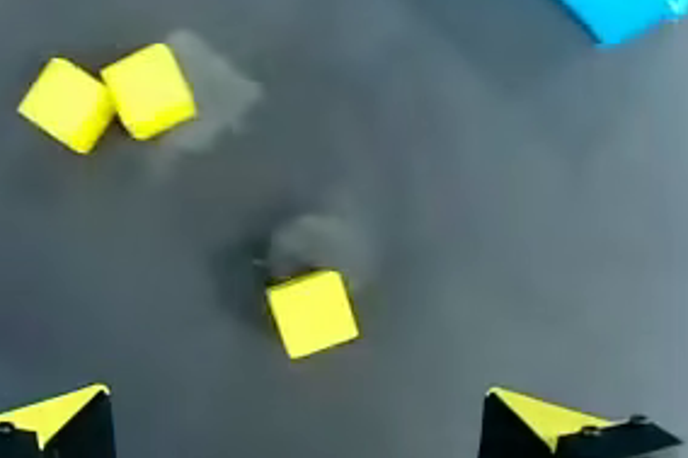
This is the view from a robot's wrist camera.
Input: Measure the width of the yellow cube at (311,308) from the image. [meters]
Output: The yellow cube at (311,308): about 0.030 meters.
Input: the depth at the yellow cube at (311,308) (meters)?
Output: About 0.210 meters.
